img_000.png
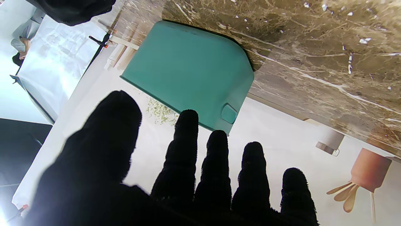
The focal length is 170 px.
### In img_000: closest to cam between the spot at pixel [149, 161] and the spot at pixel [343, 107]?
The spot at pixel [343, 107]

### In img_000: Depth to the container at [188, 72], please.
Approx. 283mm

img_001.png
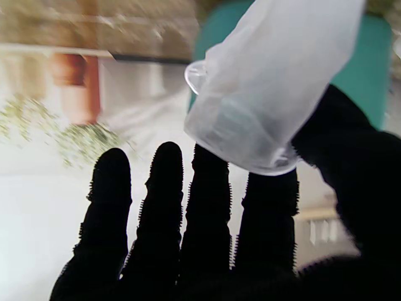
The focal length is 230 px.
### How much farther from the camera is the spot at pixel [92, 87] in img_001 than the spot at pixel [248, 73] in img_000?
205mm

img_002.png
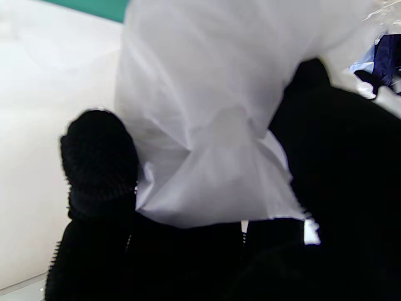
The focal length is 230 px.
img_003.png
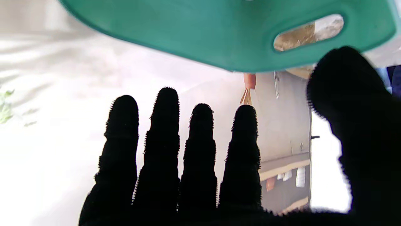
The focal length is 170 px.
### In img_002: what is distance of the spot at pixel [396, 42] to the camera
Approx. 887mm

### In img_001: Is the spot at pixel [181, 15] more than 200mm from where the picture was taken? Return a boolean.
True

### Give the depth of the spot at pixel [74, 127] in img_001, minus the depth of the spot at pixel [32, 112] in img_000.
-1632mm

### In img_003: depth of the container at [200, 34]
Approx. 212mm

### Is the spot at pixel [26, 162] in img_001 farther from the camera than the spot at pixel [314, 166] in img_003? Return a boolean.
False

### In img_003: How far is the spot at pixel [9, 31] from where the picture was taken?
Approx. 280mm

